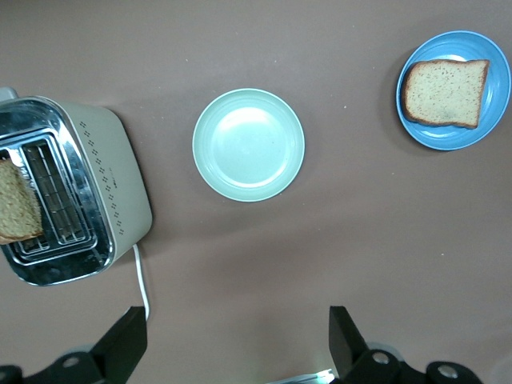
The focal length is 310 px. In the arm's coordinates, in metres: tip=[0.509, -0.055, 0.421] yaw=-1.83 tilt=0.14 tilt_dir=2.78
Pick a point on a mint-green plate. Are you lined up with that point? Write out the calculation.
Mint-green plate: pixel (248, 142)
Where the gripper would land: (256, 178)
Offset right in the picture ≈ -0.013 m
Offset up in the picture ≈ 0.067 m
Picture right, in the arm's axes = (cos(yaw), sin(yaw)) = (cos(-1.83), sin(-1.83)) = (-0.256, -0.967)
Picture up, in the arm's axes = (-sin(yaw), cos(yaw)) = (0.967, -0.256)
Move = offset right × picture right + offset up × picture up = -0.013 × (-0.256, -0.967) + 0.067 × (0.967, -0.256) = (0.068, -0.005) m
Goal = tip + move = (0.509, -0.055) + (0.068, -0.005) = (0.577, -0.060) m
Distance to move = √(0.068² + (-0.005)²) = 0.068 m
Lined up (within 0.02 m)? 0.068 ≥ 0.02, so no
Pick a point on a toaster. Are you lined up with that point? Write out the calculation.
Toaster: pixel (70, 148)
Where the gripper would land: (256, 178)
Offset right in the picture ≈ -0.232 m
Offset up in the picture ≈ 0.074 m
Picture right, in the arm's axes = (cos(yaw), sin(yaw)) = (cos(-1.83), sin(-1.83)) = (-0.256, -0.967)
Picture up, in the arm's axes = (-sin(yaw), cos(yaw)) = (0.967, -0.256)
Move = offset right × picture right + offset up × picture up = -0.232 × (-0.256, -0.967) + 0.074 × (0.967, -0.256) = (0.131, 0.205) m
Goal = tip + move = (0.509, -0.055) + (0.131, 0.205) = (0.640, 0.150) m
Distance to move = √(0.131² + 0.205²) = 0.243 m
Lined up (within 0.02 m)? 0.243 ≥ 0.02, so no
